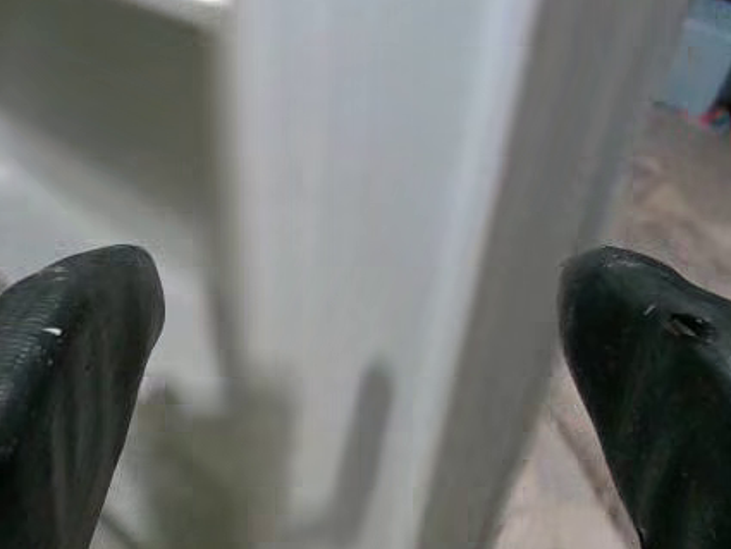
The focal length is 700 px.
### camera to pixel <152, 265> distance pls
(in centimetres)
10.2 centimetres

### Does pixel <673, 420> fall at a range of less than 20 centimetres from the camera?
yes

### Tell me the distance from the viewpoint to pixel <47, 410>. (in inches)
2.6 inches

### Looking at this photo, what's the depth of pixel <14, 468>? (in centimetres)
6.0 centimetres

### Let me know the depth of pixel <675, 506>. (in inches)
3.1 inches

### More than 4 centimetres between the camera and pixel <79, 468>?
yes

